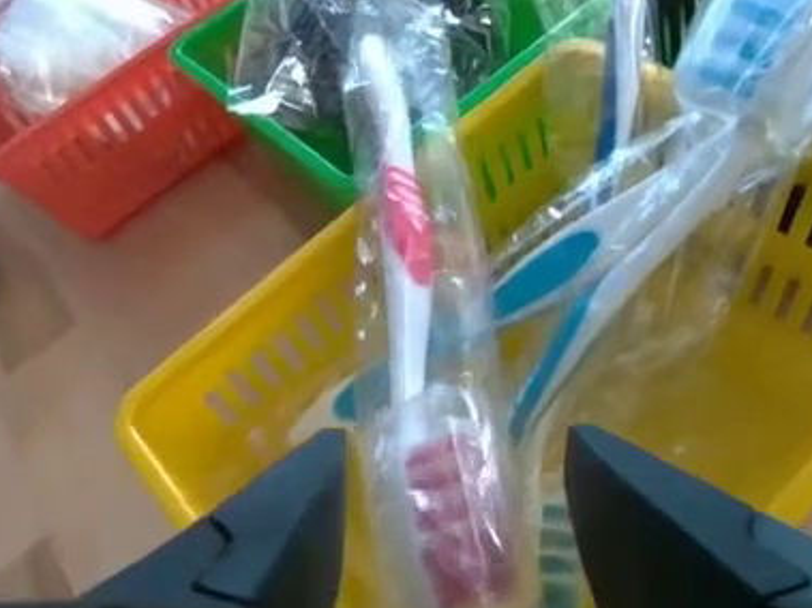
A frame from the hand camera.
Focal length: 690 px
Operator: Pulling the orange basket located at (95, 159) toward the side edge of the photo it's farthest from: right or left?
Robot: Right
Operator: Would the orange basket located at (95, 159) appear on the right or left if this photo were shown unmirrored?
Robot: Left
